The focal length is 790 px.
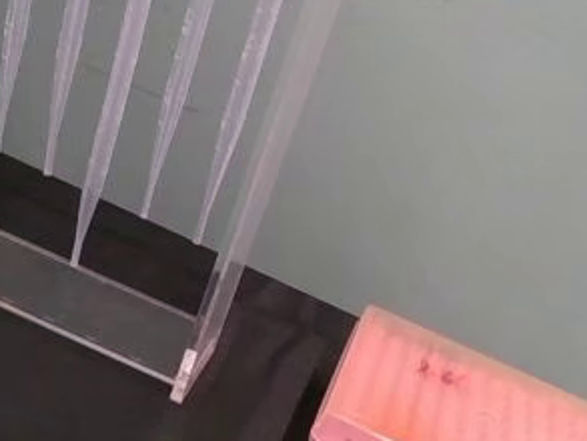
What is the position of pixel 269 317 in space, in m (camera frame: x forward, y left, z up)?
(0.389, 0.012, -0.048)

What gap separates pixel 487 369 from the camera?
317mm

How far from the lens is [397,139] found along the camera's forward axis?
2.344ft

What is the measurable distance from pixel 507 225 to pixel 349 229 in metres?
0.145

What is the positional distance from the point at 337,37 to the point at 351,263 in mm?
222

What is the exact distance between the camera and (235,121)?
304mm

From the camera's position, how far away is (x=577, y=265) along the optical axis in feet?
2.367

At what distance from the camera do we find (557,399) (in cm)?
31.7

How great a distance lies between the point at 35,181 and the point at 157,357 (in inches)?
5.95

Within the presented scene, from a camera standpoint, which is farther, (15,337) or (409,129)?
(409,129)

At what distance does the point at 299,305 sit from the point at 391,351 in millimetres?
103

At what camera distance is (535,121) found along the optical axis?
2.223ft

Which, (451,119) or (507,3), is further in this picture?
(451,119)

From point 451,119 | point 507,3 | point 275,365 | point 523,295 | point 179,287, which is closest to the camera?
point 275,365

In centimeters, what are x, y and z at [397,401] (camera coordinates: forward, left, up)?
(28.4, -3.7, -6.5)

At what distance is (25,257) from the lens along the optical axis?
364mm

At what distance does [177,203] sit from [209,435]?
0.506 metres

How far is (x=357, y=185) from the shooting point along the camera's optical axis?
0.743 meters

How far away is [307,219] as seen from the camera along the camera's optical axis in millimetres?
773

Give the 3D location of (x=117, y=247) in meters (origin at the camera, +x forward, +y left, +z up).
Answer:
(0.405, 0.092, -0.014)

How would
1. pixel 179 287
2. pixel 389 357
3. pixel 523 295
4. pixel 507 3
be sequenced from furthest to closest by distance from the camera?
pixel 523 295, pixel 507 3, pixel 179 287, pixel 389 357

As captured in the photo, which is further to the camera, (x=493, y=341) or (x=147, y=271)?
(x=493, y=341)

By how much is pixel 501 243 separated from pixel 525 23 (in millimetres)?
199
